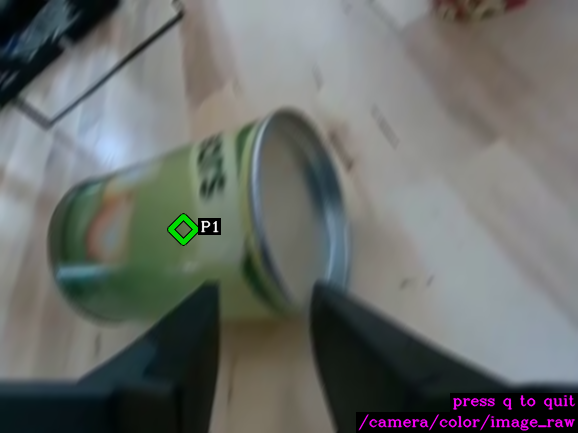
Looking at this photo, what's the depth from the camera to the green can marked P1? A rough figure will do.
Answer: The green can marked P1 sits 5 inches from the camera.
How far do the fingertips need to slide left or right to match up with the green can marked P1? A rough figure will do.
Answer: Measured left/right from the fingertips, the green can marked P1 sits 1 inch left.
